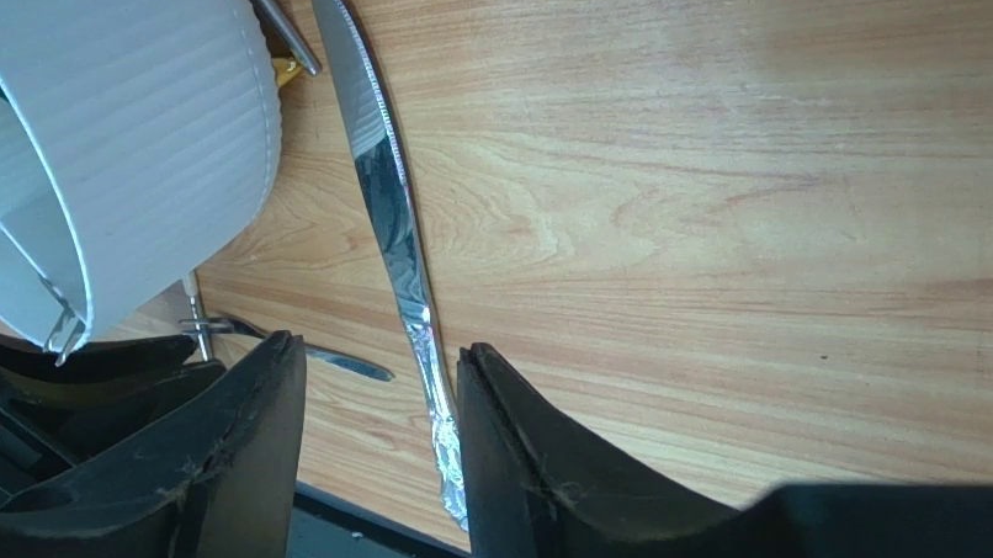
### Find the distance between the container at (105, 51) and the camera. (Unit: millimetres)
Around 202 mm

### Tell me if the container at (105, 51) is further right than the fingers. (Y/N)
N

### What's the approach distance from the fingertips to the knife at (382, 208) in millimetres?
Around 97 mm

